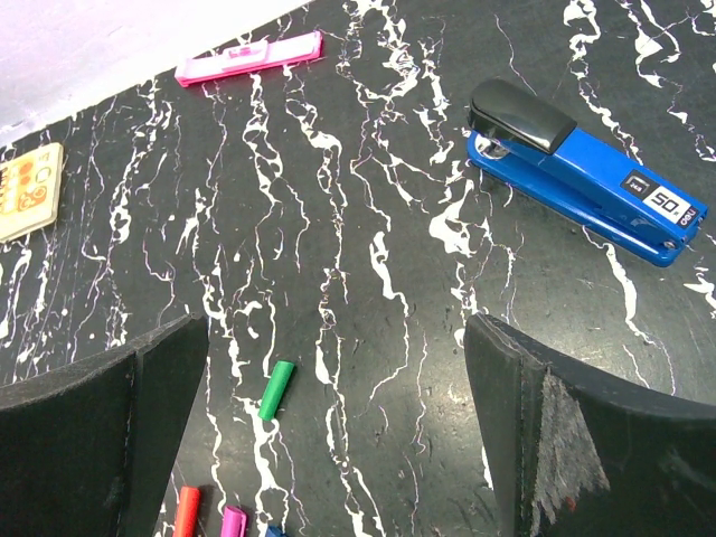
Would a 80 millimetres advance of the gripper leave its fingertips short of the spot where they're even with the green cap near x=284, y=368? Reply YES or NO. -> NO
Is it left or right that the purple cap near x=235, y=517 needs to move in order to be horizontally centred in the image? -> Right
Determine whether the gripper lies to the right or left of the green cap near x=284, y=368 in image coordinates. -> Right
